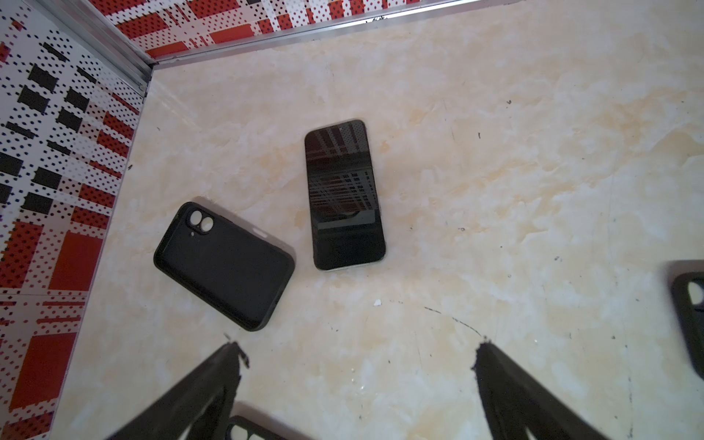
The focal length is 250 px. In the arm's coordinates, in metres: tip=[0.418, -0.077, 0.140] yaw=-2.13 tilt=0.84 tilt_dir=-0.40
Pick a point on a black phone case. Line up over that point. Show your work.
Black phone case: at (223, 263)
Where the gripper would land: (380, 336)
Gap right in the picture: about -0.159 m
Gap up in the picture: about 0.064 m
Picture right, in the arm's axes = (cos(yaw), sin(yaw)) = (cos(-2.13), sin(-2.13)) = (-0.531, -0.848)
Picture up, in the arm's axes = (-sin(yaw), cos(yaw)) = (0.848, -0.531)
Move = gap right * picture right + gap up * picture up = -0.159 * (-0.531, -0.848) + 0.064 * (0.848, -0.531) = (0.139, 0.101) m
New position = tip + move = (0.418, -0.077) + (0.139, 0.101) = (0.557, 0.024) m
Distance to move = sqrt(0.139^2 + 0.101^2) = 0.172 m
Lined up before the move (within 0.02 m)? 0.172 >= 0.02, so no
